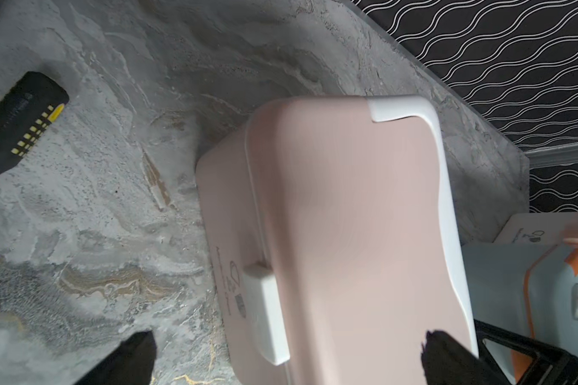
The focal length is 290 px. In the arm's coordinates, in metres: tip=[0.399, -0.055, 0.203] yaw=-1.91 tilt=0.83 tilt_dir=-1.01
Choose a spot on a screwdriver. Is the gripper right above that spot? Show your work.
Screwdriver: pixel (5, 135)
Where the gripper would land: (171, 280)
Error right in the picture ≈ -0.109 m
Error up in the picture ≈ 0.095 m
Picture right, in the arm's axes = (cos(yaw), sin(yaw)) = (cos(-1.91), sin(-1.91)) = (-0.333, -0.943)
Picture up, in the arm's axes = (-sin(yaw), cos(yaw)) = (0.943, -0.333)
Move = error right * picture right + error up * picture up = -0.109 * (-0.333, -0.943) + 0.095 * (0.943, -0.333) = (0.126, 0.071) m
New position = tip + move = (0.399, -0.055) + (0.126, 0.071) = (0.525, 0.016) m
Distance to move = sqrt(0.126^2 + 0.071^2) = 0.145 m
Lined up (within 0.02 m)? 0.145 >= 0.02, so no
